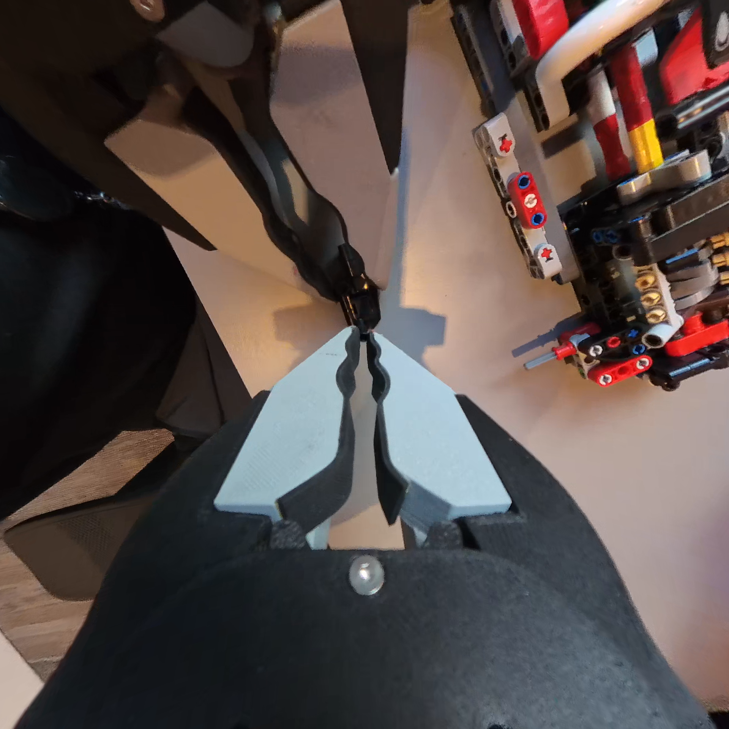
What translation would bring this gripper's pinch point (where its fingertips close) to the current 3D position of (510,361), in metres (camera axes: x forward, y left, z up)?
(0.019, -0.082, -0.012)

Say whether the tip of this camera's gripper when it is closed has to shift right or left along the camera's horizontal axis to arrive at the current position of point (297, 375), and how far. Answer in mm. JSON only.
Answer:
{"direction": "left", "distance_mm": 22}

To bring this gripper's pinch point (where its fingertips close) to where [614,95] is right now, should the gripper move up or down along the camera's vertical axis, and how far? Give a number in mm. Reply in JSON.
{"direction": "up", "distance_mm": 102}

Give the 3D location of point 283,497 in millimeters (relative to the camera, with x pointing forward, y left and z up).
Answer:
(65, 17, -28)

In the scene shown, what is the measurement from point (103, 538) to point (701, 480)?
1.464 feet

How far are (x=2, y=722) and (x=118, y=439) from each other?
1.756 m

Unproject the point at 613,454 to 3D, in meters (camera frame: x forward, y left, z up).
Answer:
(0.187, -0.152, -0.055)

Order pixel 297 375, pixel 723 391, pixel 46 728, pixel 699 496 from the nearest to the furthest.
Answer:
pixel 46 728 < pixel 297 375 < pixel 723 391 < pixel 699 496

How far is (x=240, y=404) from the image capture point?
0.984 feet

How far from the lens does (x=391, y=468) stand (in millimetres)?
72

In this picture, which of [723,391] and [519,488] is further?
[723,391]

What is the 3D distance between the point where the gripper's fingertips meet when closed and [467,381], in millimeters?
69

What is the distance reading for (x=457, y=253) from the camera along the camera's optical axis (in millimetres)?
154

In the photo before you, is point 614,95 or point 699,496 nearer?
point 614,95

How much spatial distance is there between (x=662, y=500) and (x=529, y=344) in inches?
5.64

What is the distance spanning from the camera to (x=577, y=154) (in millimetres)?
137

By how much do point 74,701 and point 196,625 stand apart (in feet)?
0.052

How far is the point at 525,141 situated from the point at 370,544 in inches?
10.03

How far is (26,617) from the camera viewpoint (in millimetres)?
1481

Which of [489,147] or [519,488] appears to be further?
[489,147]

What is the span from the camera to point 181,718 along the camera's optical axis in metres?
0.037

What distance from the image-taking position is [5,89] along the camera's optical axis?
6.8 centimetres

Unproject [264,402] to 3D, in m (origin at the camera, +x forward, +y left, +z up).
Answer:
(0.092, 0.030, -0.011)

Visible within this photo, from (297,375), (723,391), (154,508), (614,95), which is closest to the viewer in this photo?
(154,508)

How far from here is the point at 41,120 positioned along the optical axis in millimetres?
73

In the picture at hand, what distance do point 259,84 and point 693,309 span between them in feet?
0.678

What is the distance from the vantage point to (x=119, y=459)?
3.574ft
